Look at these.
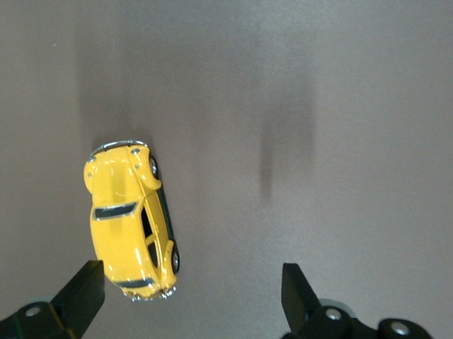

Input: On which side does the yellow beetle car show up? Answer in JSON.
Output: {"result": "left"}
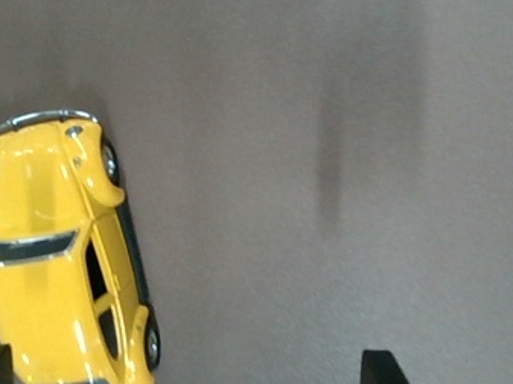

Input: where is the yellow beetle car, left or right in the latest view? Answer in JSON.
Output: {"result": "left"}
